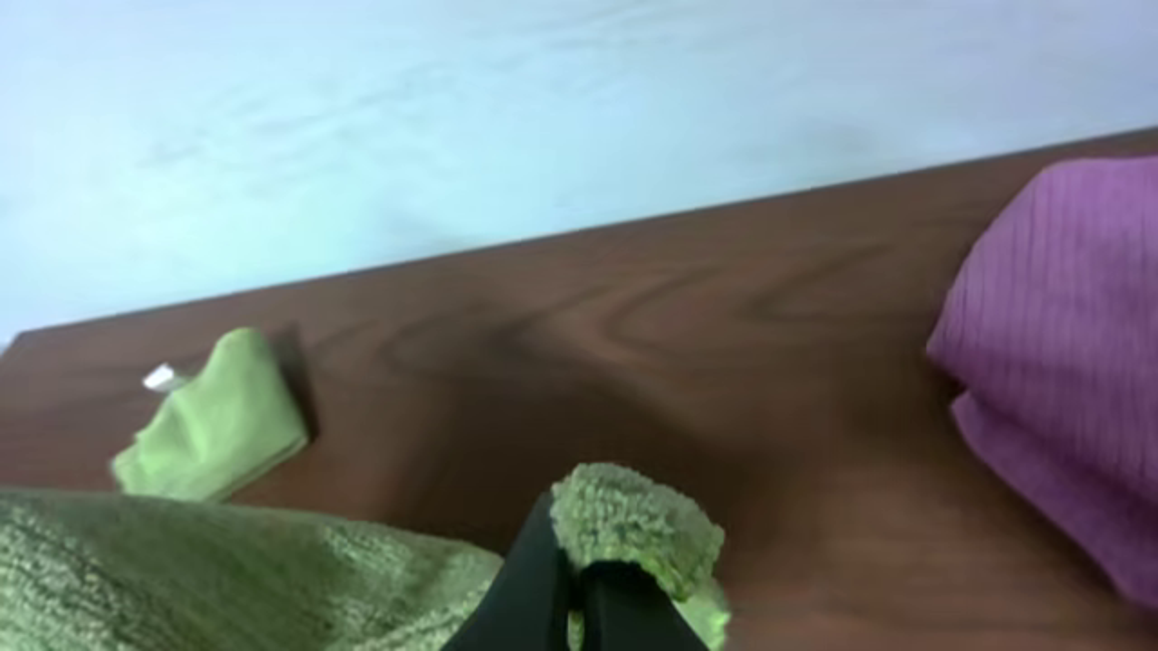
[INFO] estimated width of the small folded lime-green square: 16 cm
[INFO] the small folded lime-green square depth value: 48 cm
